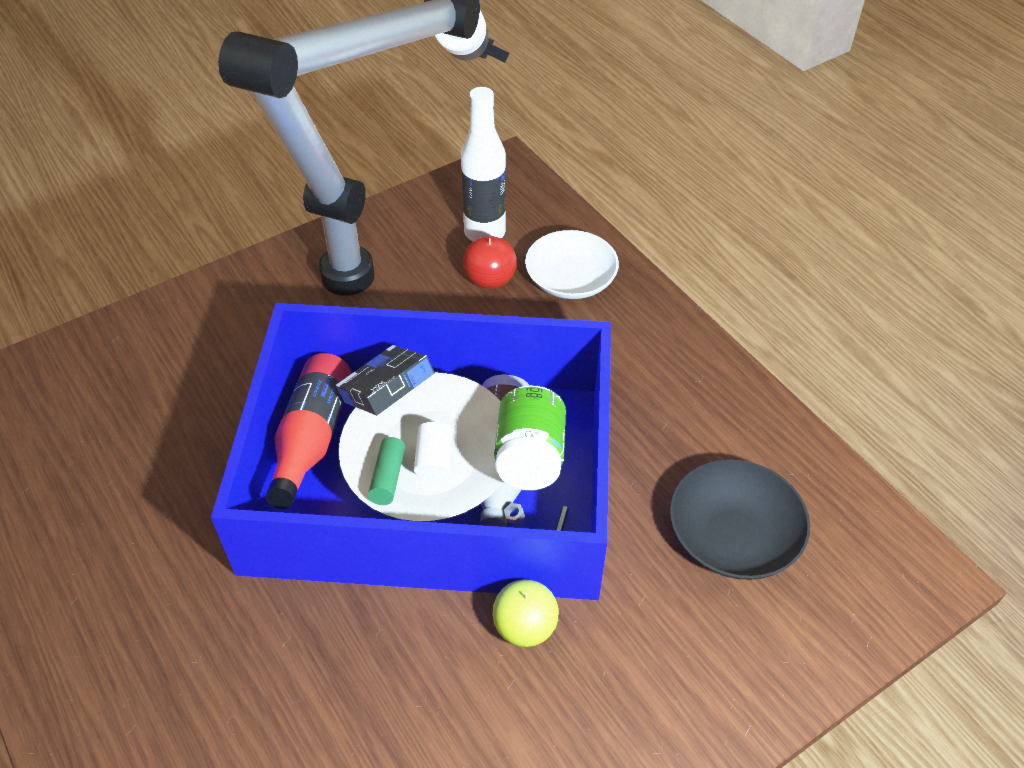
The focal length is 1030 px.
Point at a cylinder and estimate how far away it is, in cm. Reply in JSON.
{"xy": [433, 450], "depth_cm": 112.2}
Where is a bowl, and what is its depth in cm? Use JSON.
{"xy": [571, 264], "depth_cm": 144.1}
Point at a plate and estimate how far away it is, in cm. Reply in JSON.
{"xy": [403, 423], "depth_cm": 119.4}
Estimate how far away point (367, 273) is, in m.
1.393
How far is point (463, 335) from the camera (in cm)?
123.6
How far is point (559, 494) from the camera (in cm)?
120.1
